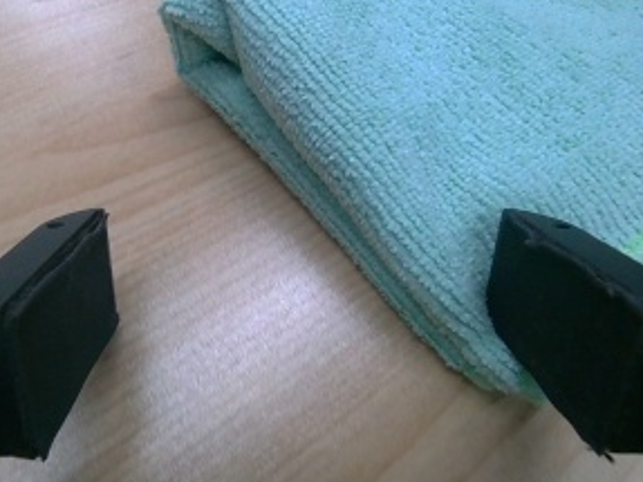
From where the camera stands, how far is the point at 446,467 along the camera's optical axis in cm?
9.6

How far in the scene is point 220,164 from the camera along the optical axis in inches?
4.77

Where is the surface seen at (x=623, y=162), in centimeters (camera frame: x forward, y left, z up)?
(10.8, -6.2, 1.6)

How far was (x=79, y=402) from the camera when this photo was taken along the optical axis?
0.299ft

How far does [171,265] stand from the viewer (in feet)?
0.351

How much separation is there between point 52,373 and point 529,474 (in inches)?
3.49

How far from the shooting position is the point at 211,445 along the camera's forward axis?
9.1 cm

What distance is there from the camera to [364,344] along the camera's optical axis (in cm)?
10.5

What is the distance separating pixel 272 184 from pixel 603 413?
8.1 centimetres

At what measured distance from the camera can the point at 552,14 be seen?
0.124m

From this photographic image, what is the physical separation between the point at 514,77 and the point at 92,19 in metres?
0.118

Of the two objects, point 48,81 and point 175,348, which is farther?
point 48,81

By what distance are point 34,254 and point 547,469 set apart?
101 millimetres

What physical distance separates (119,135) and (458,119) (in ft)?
0.270

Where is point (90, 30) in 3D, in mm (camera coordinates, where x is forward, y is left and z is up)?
(138, 68, 63)

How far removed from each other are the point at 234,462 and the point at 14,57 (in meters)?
0.124

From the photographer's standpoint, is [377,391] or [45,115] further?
[45,115]

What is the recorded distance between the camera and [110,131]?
0.399 feet

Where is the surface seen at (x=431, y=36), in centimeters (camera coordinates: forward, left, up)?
(11.0, -2.4, 4.5)

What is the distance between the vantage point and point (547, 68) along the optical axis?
112 millimetres
